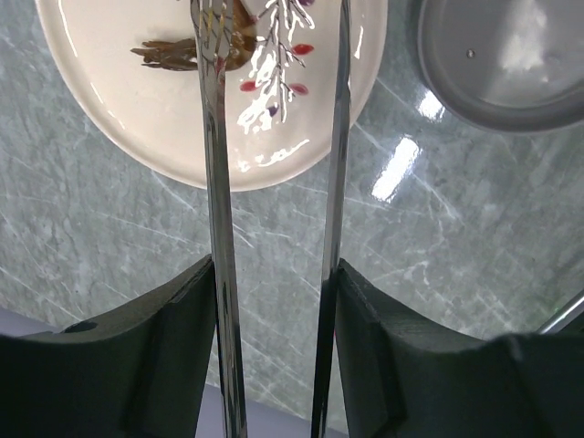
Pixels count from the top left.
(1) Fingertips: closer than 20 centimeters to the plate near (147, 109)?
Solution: yes
